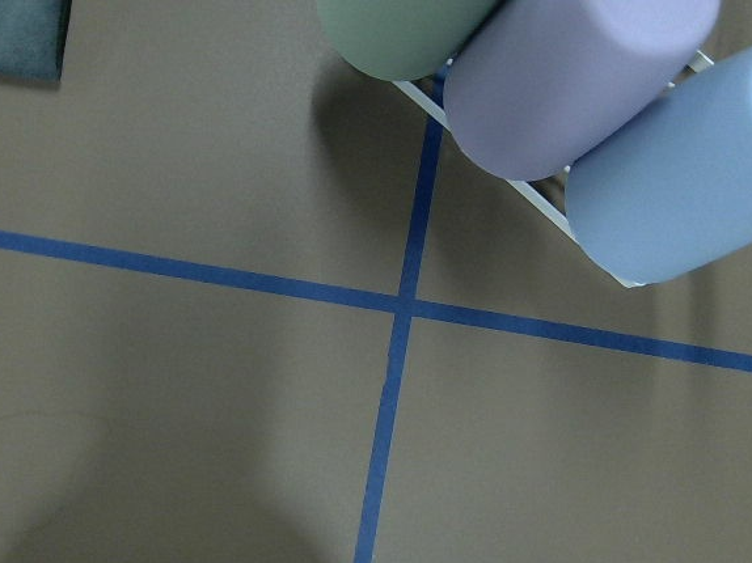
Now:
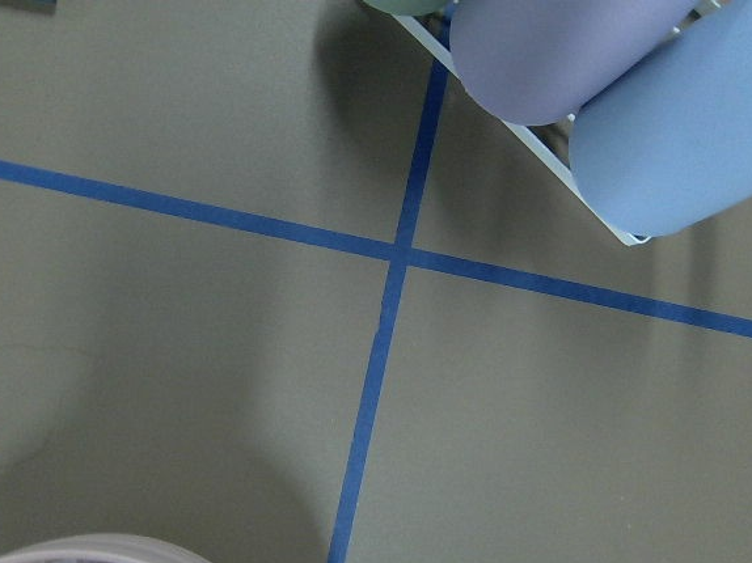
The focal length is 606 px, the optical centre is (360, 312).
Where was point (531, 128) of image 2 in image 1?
[528, 182]
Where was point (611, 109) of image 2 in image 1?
[604, 165]
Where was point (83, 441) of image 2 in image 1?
[96, 506]
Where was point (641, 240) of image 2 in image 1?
[640, 283]
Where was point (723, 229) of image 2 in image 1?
[721, 270]
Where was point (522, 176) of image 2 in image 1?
[519, 224]
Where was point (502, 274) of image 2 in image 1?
[505, 321]
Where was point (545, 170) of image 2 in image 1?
[542, 218]
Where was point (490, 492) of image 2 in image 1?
[505, 540]
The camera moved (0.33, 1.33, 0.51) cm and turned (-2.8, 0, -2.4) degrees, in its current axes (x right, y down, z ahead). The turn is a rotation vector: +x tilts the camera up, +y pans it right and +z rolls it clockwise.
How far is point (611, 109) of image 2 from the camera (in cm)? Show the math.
Match in image 1: (604, 165)
Lens distortion: small
Without the rotation = (604, 165) rotated by (2.8, 0, 2.4) degrees = (614, 144)
Disparity in y = 144 − 109 = 35 px
Pixels from centre = 144 − 312 = -168 px
Depth = (focal length × move down − pixels from centre × move ahead) / disparity = (606 × 1.33 − (-168) × 0.51) / 35 = (805.98 − (-85.68)) / 35 = 891.66 / 35 = 25.5 cm
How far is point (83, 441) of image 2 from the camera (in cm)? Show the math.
Match in image 1: (96, 506)
Lens distortion: small
Without the rotation = (96, 506) rotated by (2.8, 0, 2.4) degrees = (92, 463)
Disparity in y = 463 − 441 = 22 px
Pixels from centre = 463 − 312 = 151 px
Depth = (focal length × move down − pixels from centre × move ahead) / disparity = (606 × 1.33 − 151 × 0.51) / 22 = (805.98 − 77.01) / 22 = 728.97 / 22 = 33.1 cm
